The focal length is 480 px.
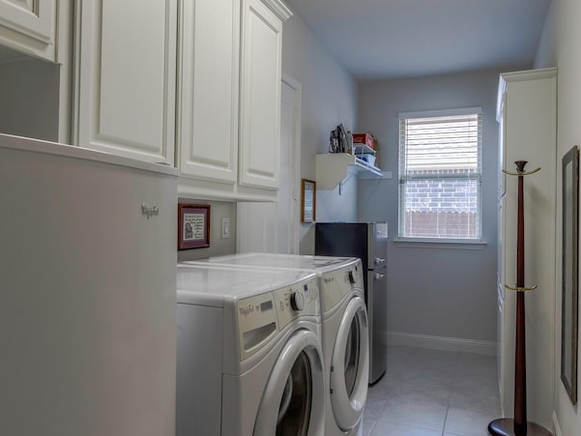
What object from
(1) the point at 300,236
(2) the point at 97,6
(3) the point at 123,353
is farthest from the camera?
(1) the point at 300,236

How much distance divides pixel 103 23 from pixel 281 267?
1120mm

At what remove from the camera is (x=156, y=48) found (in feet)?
4.82

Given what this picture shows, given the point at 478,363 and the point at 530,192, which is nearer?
the point at 530,192

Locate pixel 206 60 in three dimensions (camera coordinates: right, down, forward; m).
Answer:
(-0.31, -0.58, 1.76)

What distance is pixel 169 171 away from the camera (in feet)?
3.18

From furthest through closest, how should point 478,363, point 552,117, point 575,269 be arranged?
point 478,363, point 552,117, point 575,269

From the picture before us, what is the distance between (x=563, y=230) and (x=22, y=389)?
2631 millimetres

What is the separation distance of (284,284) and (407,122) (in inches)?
147

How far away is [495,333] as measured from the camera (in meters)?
4.46

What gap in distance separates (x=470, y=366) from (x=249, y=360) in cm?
345

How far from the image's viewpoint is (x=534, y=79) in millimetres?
2868

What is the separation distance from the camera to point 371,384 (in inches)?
141

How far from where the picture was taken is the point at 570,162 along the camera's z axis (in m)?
2.31

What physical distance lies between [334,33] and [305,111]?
0.69m

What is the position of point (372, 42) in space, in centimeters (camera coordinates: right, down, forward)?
(65, -140, 379)

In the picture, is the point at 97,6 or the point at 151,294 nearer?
the point at 151,294

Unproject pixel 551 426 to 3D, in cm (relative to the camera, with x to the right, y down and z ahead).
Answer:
(152, 122, 279)

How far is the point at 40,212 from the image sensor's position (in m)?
0.66

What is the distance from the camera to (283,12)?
2399mm

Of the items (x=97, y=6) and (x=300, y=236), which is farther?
(x=300, y=236)

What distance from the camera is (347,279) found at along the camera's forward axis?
2133 millimetres

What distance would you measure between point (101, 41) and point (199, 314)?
2.48 ft
